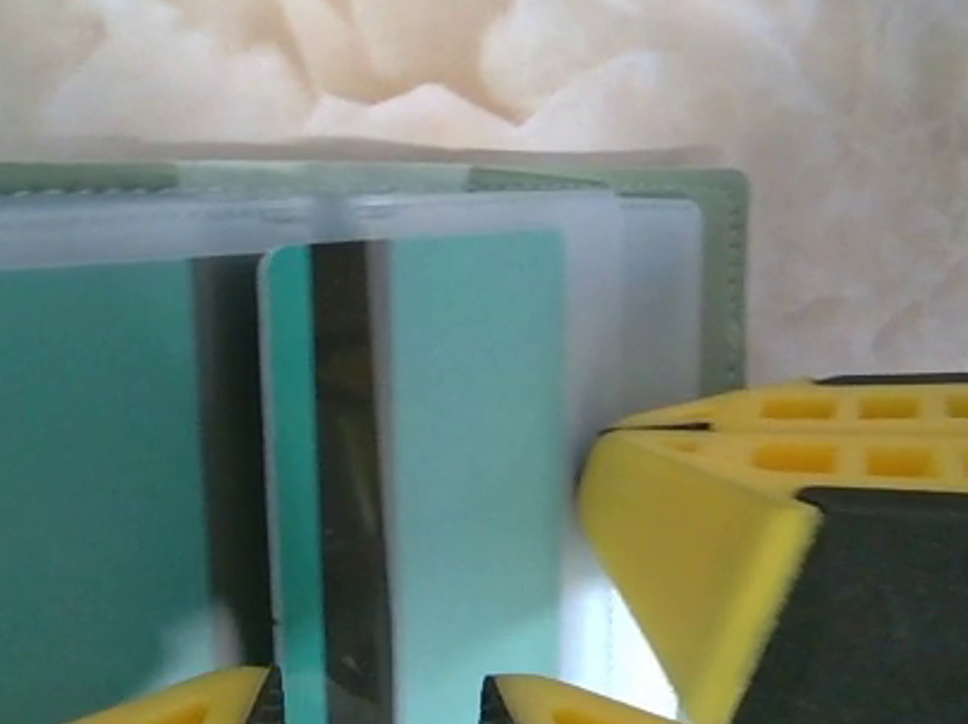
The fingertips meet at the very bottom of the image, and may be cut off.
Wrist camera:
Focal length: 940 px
how far sideways is the teal credit card at column 53, row 495 from the tool tip
Report lengths in centimetres. Roughly is fine.

left 3 centimetres

Vertically, in the gripper's view, how far is the teal credit card at column 53, row 495 from the jaws' center line? Report lengths in centimetres. Roughly is fine.

up 2 centimetres

